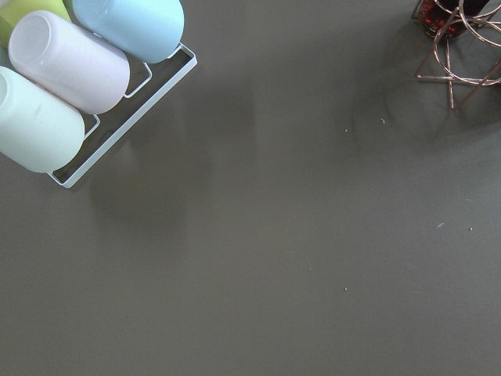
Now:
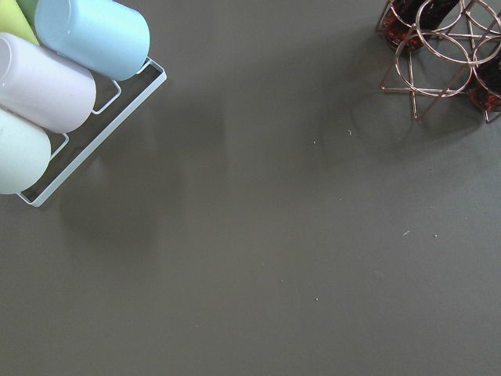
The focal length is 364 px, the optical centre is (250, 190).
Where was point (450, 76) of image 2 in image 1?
[489, 66]
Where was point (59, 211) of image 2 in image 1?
[90, 193]
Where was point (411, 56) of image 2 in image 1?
[448, 44]
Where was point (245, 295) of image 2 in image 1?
[272, 282]
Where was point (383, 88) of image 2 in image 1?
[418, 76]
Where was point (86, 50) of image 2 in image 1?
[122, 30]
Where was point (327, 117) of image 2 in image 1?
[360, 105]
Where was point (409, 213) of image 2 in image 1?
[443, 205]
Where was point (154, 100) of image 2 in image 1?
[184, 85]
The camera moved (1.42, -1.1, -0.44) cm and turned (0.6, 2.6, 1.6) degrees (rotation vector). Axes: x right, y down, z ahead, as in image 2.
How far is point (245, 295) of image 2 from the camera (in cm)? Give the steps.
Match in image 1: (272, 282)
Lens distortion: small
Corrected for the turn = (272, 282) rotated by (-0.6, -2.6, -1.6) degrees = (258, 285)
Disparity in x = 258 - 245 = 13 px
Pixels from centre = 258 - 250 = 8 px
Depth = (focal length * move right - pixels from centre * move ahead) / disparity = (364 * 1.42 - 8 * (-0.44)) / 13 = (516.88 - (-3.52)) / 13 = 520.4 / 13 = 40.0 cm
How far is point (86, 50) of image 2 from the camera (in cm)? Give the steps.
Match in image 1: (122, 30)
Lens distortion: small
Corrected for the turn = (122, 30) rotated by (-0.6, -2.6, -1.6) degrees = (99, 36)
Disparity in y = 36 - 50 = -14 px
Pixels from centre = 36 - 190 = -154 px
Depth = (focal length * move down - pixels from centre * move ahead) / disparity = (364 * (-1.1) - (-154) * (-0.44)) / (-14) = (-400.4 - 67.76) / (-14) = -468.16 / (-14) = 33.4 cm
